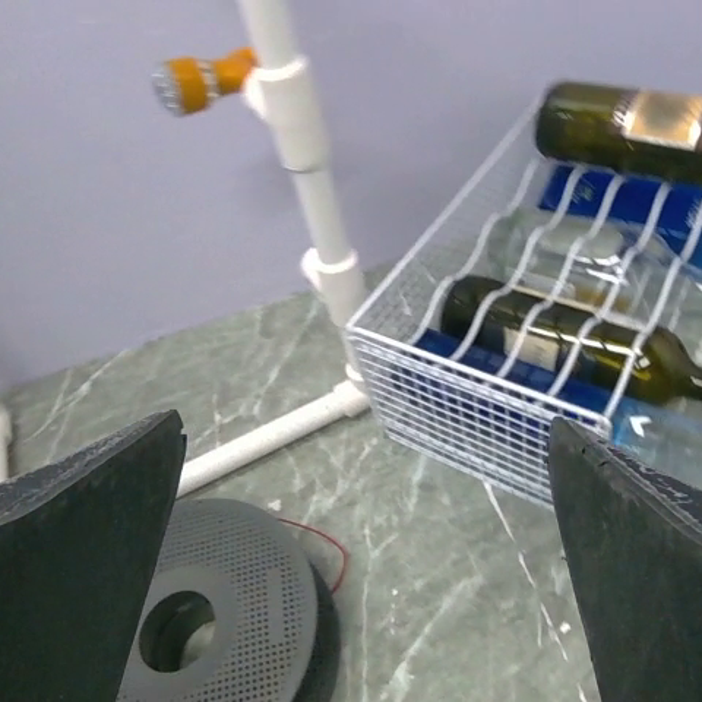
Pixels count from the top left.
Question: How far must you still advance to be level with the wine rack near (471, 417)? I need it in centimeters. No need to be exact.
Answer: 18 centimeters more.

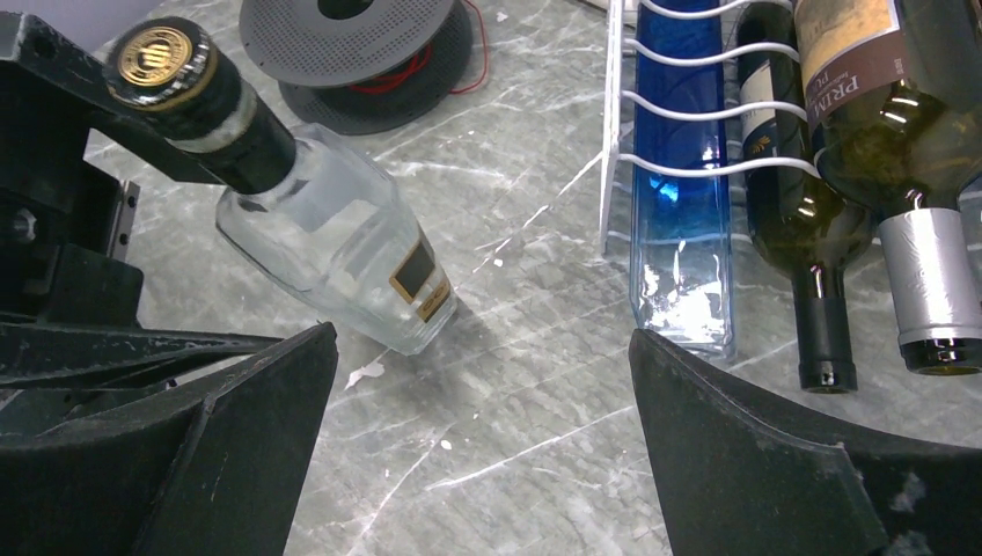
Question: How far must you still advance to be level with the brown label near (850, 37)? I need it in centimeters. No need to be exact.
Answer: 16 centimeters more.

